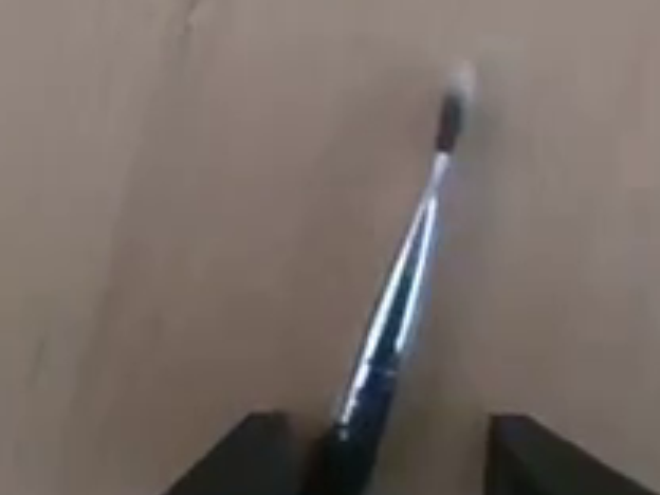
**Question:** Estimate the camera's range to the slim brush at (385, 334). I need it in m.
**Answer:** 0.102 m

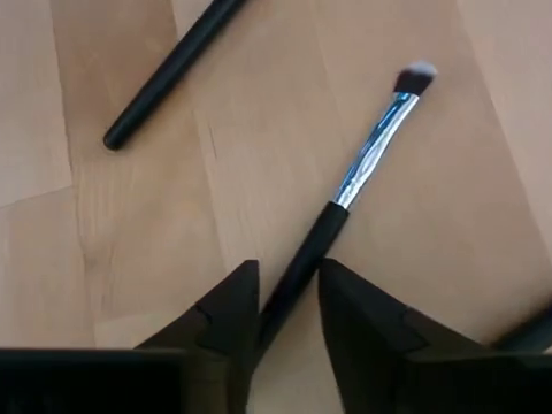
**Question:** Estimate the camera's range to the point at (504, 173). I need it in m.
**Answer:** 0.114 m

